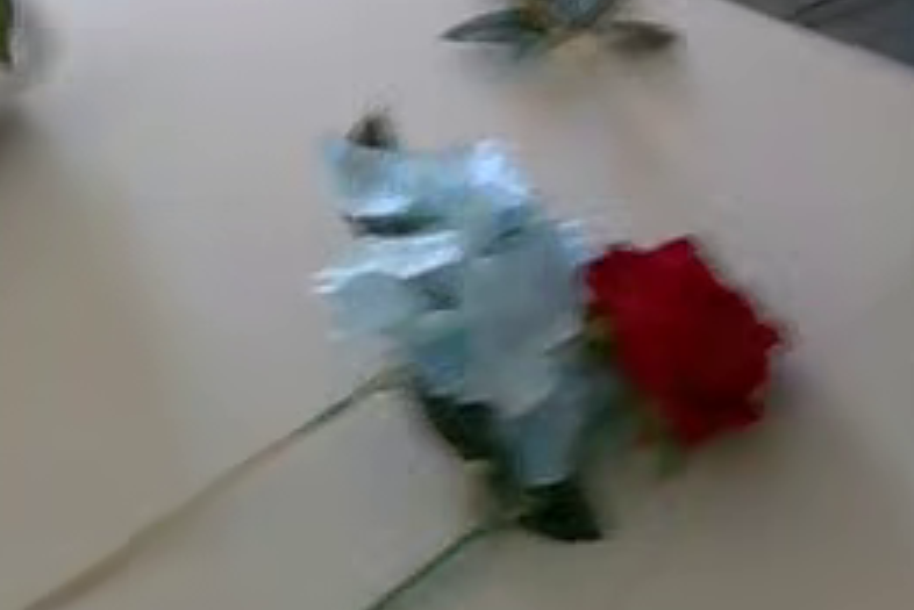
[request] How wide does the red rose at (675, 329) measure? Tell me briefly.
[reply] 0.056 metres
[request] how long is the red rose at (675, 329)
Answer in a sentence.
[reply] That's around 0.090 metres.
[request] In this picture, how far from the camera is the red rose at (675, 329)? Answer in a sentence.
[reply] It's about 0.528 metres away.
